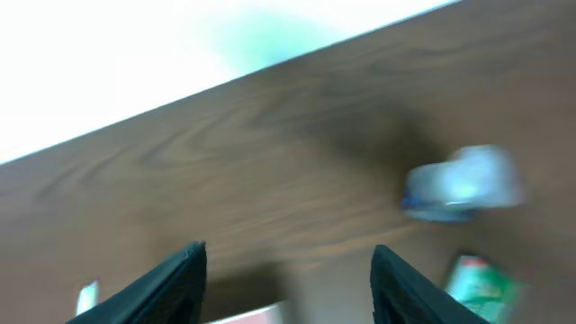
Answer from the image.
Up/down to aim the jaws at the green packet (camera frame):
down
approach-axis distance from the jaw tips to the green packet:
6.8 in
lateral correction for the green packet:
8.6 in to the right
